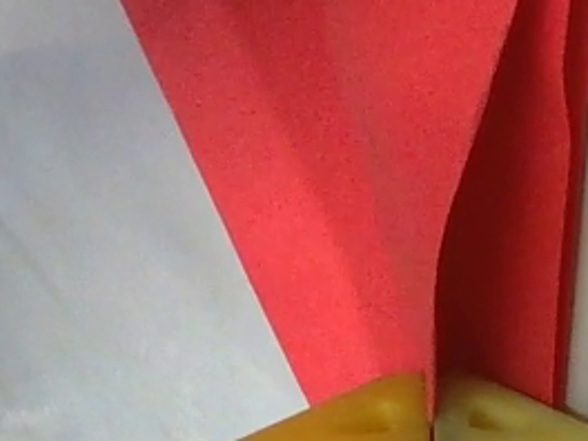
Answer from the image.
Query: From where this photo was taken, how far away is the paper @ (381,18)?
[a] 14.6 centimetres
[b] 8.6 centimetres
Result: [b]
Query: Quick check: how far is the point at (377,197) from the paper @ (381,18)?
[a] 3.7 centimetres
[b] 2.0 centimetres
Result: [b]
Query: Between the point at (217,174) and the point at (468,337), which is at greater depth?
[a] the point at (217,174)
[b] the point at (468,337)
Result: [a]
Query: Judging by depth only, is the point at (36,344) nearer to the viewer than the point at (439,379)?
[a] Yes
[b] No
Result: [b]
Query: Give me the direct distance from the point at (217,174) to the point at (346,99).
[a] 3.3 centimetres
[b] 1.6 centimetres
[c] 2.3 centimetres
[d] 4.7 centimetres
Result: [a]
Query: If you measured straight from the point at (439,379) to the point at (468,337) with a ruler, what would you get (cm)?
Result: 0.5 centimetres
